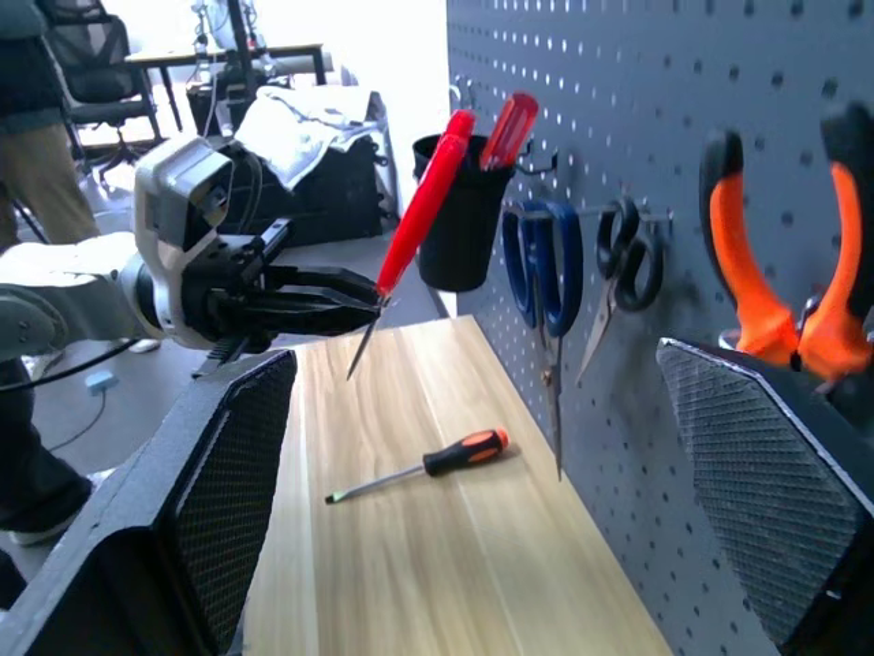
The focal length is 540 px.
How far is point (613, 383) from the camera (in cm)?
36.7
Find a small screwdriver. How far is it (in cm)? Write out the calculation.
Pixel: (484, 444)
Endpoints: (327, 504), (506, 436)
Size in the image = sqrt((506 - 327)**2 + (504 - 436)**2) = 191 px
True size ~ 17.9 cm
Depth = focal length * true size / size in the image = 540 * 17.9 / 191 = 50.6 cm
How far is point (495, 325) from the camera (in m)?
0.657
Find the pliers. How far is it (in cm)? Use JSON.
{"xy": [829, 345], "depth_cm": 16.2}
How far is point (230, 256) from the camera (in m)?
0.329
